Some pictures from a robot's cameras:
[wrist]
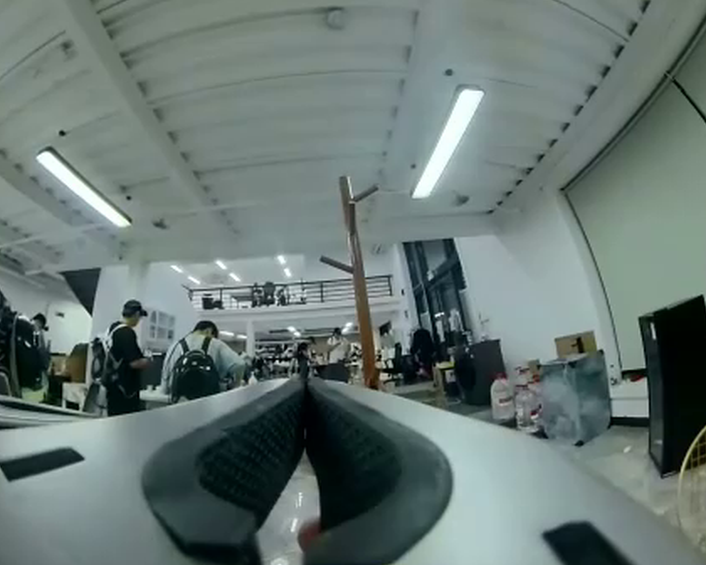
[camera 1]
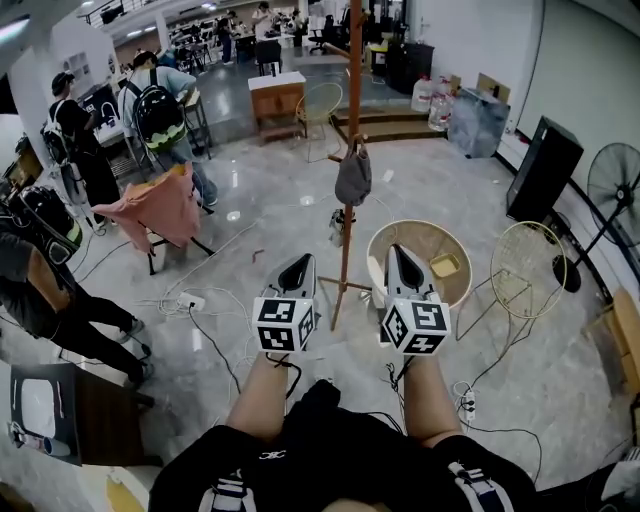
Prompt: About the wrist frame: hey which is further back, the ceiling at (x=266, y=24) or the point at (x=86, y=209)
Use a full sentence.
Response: Depth comparison of the ceiling at (x=266, y=24) and the point at (x=86, y=209): the farther is the point at (x=86, y=209).

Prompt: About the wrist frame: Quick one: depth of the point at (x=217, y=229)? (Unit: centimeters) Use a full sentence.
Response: In camera coordinates, the point at (x=217, y=229) has a depth of 326 centimeters.

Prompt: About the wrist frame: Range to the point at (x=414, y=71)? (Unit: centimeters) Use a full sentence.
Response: The point at (x=414, y=71) lies at roughly 165 centimeters from the camera.

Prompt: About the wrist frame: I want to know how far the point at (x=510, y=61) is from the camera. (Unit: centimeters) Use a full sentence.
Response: The camera is separated from the point at (x=510, y=61) by 163 centimeters.

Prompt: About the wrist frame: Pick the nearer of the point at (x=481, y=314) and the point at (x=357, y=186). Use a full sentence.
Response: The nearer to the camera, of the point at (x=481, y=314) and the point at (x=357, y=186), is the point at (x=357, y=186).

